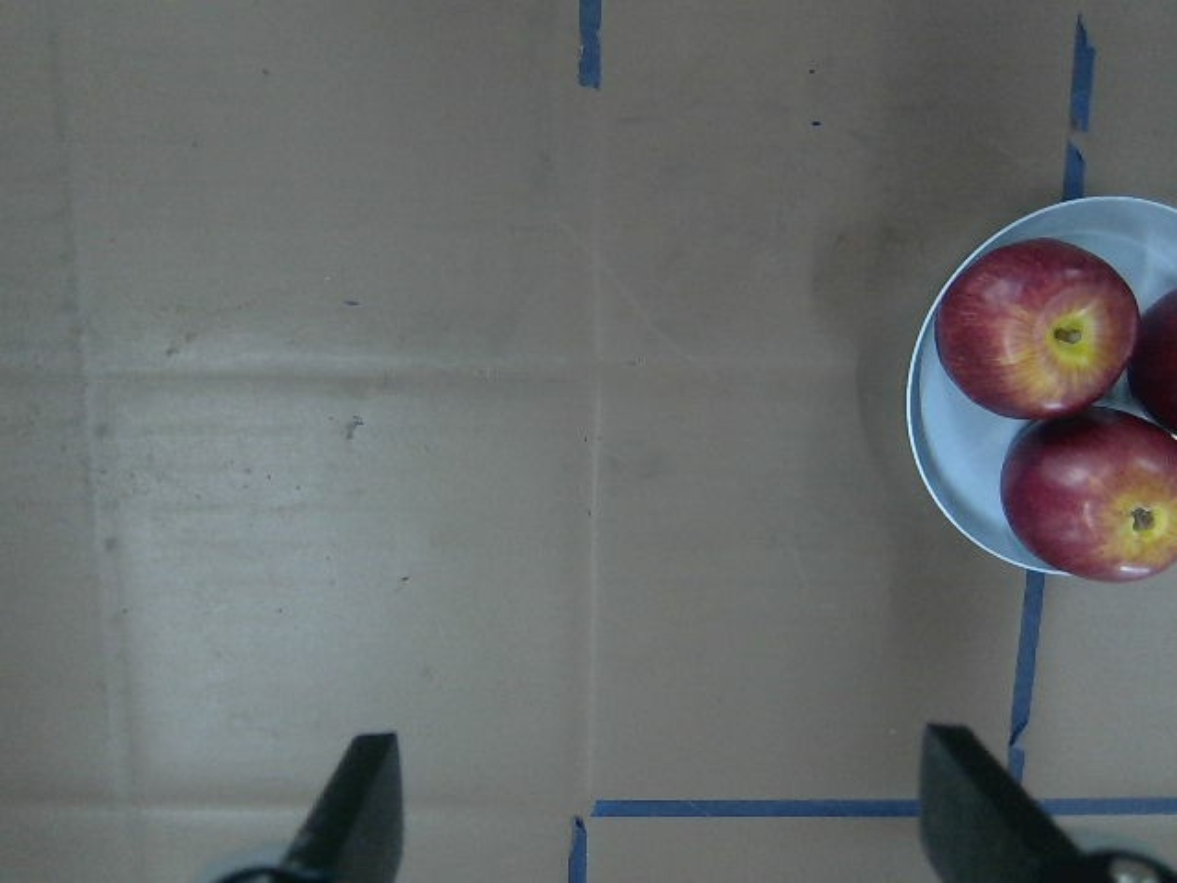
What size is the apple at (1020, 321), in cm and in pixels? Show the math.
Real size ≈ 7.8 cm
Edges: (949, 285), (1120, 371)
Size in the image = sqrt((1120 - 949)^2 + (371 - 285)^2) = 191 px
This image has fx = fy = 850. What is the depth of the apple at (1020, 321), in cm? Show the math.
Depth = focal length * real size / size in the image = 850 * 7.8 / 191 = 34.7 cm
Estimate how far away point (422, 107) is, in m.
0.40
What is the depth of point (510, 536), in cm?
43.1
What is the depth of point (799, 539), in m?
0.43
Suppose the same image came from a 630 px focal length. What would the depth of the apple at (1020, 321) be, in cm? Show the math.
Depth = focal length * real size / size in the image = 630 * 7.8 / 191 = 25.7 cm
